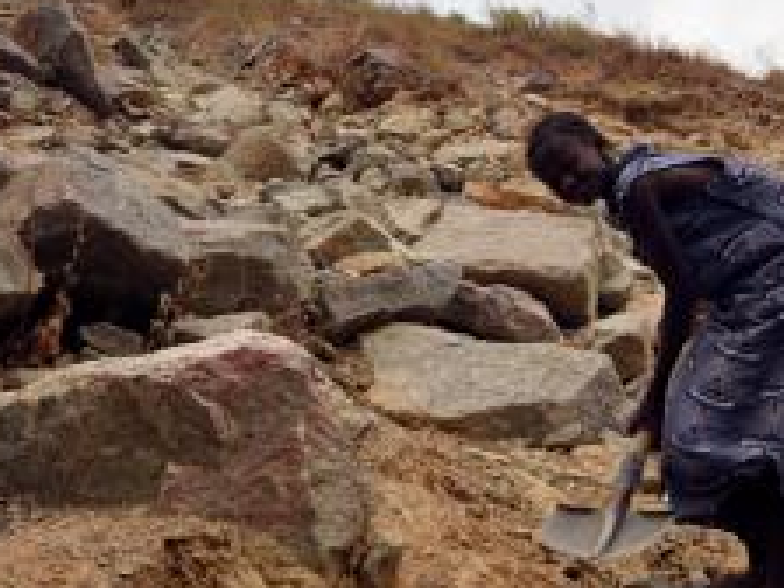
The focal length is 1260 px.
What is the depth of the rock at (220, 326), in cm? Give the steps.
Edges: (169, 332), (273, 323)
Physical size ~ 29.9 cm
Apparent size = sqrt((273 - 169)**2 + (332 - 323)**2) = 104 px
Distance from the camera = focal length * physical size / apparent size = 1260 * 29.9 / 104 = 362.2 cm
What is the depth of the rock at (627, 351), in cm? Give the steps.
Edges: (624, 311), (624, 382)
Physical size ~ 28.7 cm
Apparent size = 382 - 311 = 71 px
Distance from the camera = focal length * physical size / apparent size = 1260 * 28.7 / 71 = 509.3 cm
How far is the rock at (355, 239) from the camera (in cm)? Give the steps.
Edges: (306, 252), (388, 231)
Physical size ~ 34.8 cm
Apparent size = sqrt((388 - 306)**2 + (252 - 231)**2) = 85 px
Distance from the camera = focal length * physical size / apparent size = 1260 * 34.8 / 85 = 515.9 cm
